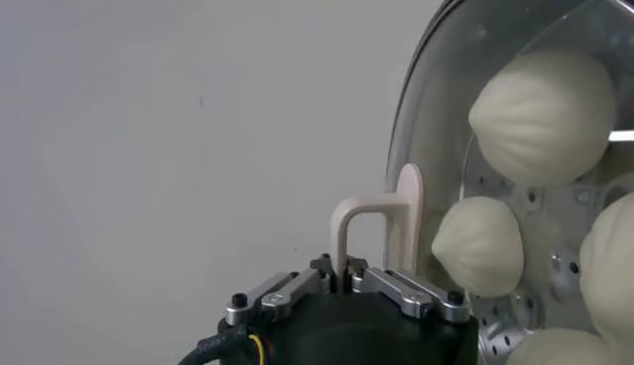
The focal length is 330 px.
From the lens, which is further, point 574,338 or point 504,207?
point 504,207

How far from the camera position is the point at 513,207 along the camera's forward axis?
24.2cm

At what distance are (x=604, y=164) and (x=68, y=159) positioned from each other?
2.027 ft

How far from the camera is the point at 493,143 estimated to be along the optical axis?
18.6 centimetres

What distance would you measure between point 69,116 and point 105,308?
29.9 cm

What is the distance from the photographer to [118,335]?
1.672 ft

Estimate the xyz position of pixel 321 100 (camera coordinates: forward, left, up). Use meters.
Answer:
(0.497, -0.002, 0.129)

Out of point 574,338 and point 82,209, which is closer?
point 574,338

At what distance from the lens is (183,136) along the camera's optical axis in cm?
49.1

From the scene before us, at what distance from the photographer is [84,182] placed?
0.490 m

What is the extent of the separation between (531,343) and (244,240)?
1.331ft

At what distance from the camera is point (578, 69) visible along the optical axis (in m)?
0.180

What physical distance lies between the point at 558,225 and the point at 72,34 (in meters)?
0.627

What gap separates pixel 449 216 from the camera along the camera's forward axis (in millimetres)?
265

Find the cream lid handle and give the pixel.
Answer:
(380,227)

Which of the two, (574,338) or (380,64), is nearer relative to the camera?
(574,338)

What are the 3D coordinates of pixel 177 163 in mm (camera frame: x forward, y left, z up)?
(494, 217, 34)

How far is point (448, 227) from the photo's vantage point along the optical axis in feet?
0.850
